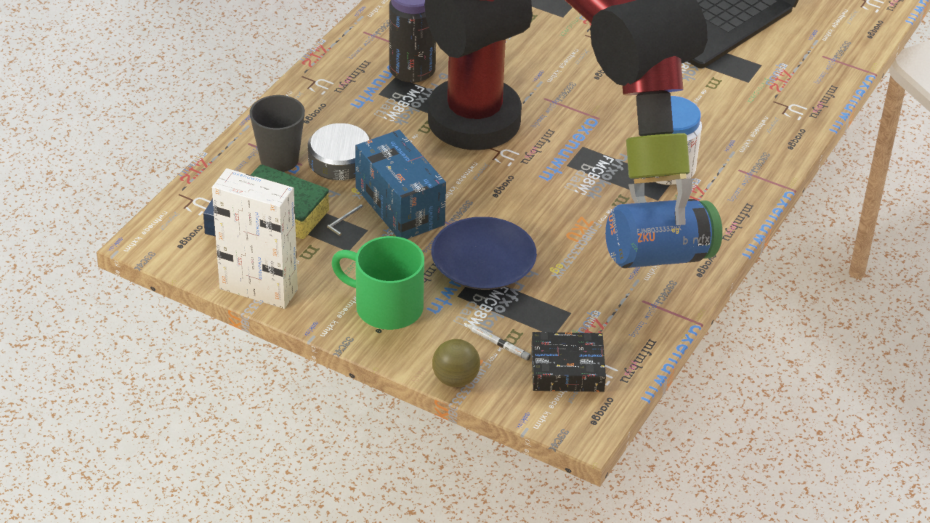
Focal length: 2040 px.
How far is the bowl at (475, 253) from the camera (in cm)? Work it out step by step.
Real span ≈ 13.1 cm
Edge pixels: (431, 253), (536, 253)
Span in the image = 536 − 431 = 105 px
Distance from the camera = focal length × real span / span in the image = 2040 × 13.1 / 105 = 254.5 cm
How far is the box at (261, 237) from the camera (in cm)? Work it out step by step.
Real span ≈ 9.9 cm
Edge pixels: (215, 240), (295, 236)
Span in the image = √((295 − 215)² + (240 − 236)²) = 80 px
Distance from the camera = focal length × real span / span in the image = 2040 × 9.9 / 80 = 252.4 cm
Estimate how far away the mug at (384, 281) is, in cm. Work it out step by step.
Real span ≈ 11.3 cm
Edge pixels: (370, 240), (401, 327)
Span in the image = √((401 − 370)² + (327 − 240)²) = 92 px
Distance from the camera = focal length × real span / span in the image = 2040 × 11.3 / 92 = 250.6 cm
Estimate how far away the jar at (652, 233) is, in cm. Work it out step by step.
Real span ≈ 13.9 cm
Edge pixels: (606, 237), (721, 228)
Span in the image = √((721 − 606)² + (237 − 228)²) = 115 px
Distance from the camera = focal length × real span / span in the image = 2040 × 13.9 / 115 = 246.6 cm
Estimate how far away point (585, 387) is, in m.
2.407
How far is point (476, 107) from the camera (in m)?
2.713
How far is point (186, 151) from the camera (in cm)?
372.4
